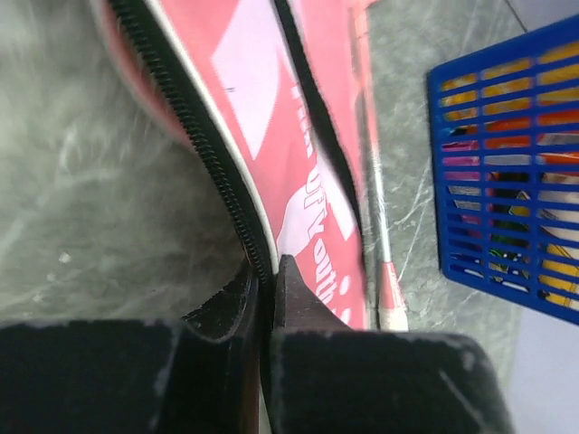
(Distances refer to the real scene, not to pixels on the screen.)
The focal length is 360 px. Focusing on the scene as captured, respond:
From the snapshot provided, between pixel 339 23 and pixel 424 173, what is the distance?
18.6 cm

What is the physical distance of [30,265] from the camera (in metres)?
0.159

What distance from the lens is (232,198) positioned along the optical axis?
0.115 meters

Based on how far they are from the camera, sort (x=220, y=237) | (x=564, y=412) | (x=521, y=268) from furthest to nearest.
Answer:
(x=564, y=412)
(x=521, y=268)
(x=220, y=237)

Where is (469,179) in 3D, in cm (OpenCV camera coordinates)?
(17.9, -3.9, 34.8)

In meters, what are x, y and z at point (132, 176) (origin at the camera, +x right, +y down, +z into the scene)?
(-0.081, -0.022, 0.184)

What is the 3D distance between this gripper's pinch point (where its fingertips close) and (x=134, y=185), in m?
0.090

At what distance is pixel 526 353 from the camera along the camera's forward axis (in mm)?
629

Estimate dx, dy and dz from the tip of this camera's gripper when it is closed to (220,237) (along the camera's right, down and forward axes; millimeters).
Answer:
(-36, -6, 72)

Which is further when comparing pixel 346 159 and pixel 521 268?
pixel 521 268

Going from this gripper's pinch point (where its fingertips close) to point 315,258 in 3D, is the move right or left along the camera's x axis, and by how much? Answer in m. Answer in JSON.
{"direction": "right", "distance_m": 0.022}

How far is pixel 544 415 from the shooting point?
600mm

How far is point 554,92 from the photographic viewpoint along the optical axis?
0.884 ft

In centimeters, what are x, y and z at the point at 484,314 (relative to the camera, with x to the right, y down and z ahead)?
(28.5, 13.8, 50.9)

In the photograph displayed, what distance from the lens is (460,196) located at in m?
0.357

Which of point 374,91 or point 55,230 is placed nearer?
point 55,230

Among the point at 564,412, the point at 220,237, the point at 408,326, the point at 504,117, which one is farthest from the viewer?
the point at 564,412

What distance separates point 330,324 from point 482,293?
1.656 feet

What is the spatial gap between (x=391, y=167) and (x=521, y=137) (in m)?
0.110

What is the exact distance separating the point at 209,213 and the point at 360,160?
0.141 meters

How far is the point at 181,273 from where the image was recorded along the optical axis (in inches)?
8.13

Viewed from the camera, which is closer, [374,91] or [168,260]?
[168,260]

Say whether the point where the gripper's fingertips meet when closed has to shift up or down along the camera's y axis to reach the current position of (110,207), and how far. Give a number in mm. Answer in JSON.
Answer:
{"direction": "up", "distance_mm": 24}

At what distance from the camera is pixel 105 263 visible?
17.9 cm

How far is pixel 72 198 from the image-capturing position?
168 millimetres

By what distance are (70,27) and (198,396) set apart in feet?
0.603

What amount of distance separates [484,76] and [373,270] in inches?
7.77
